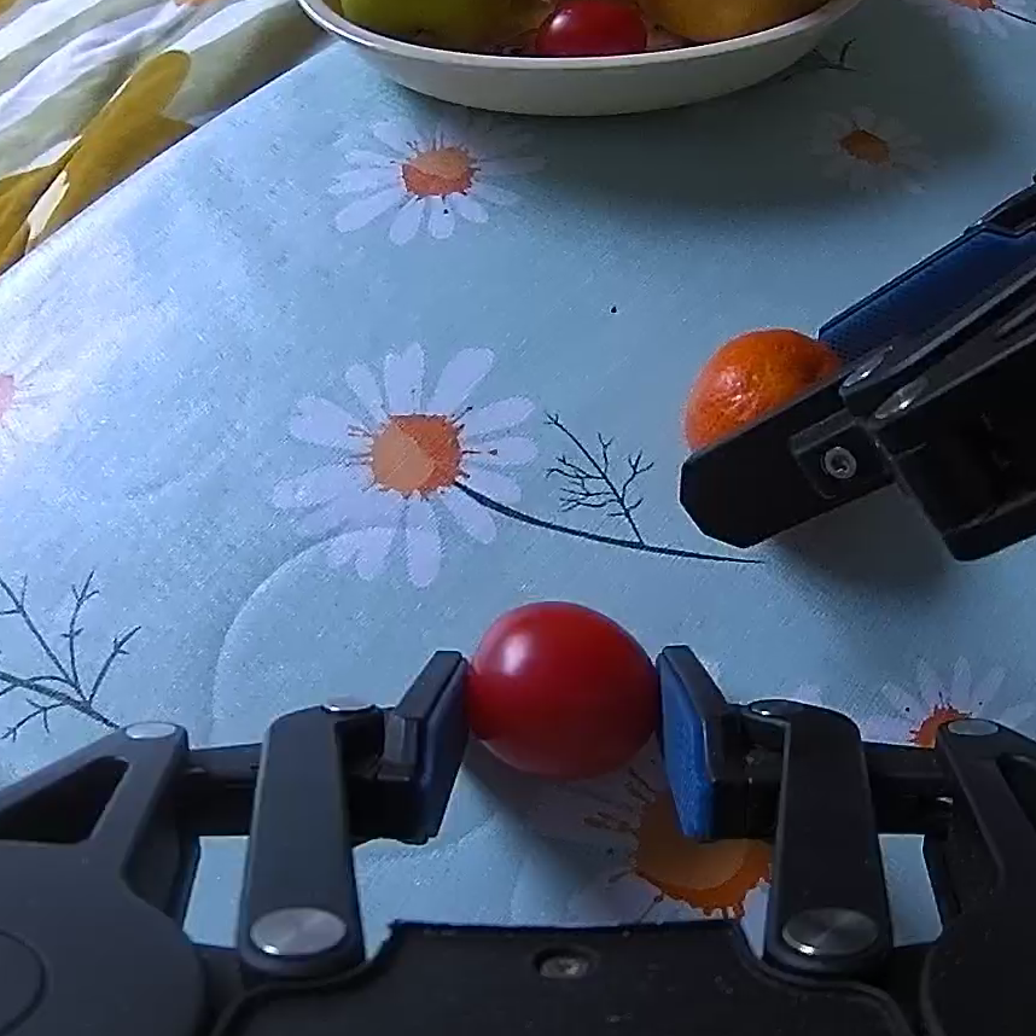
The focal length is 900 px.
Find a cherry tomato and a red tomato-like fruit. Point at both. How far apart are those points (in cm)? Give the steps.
Cherry tomato: at (588, 27), depth ≈ 23.4 cm
Red tomato-like fruit: at (562, 691), depth ≈ 13.4 cm
Offset in the image plane ≈ 15.9 cm
Depth offset = 23.4 - 13.4 = 10.0 cm
Distance = √(offset in the image plane² + depth offset²) = √(15.9² + 10.0²) = 18.8 cm
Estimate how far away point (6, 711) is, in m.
0.17
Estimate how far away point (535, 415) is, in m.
0.20
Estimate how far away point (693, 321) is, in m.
0.21
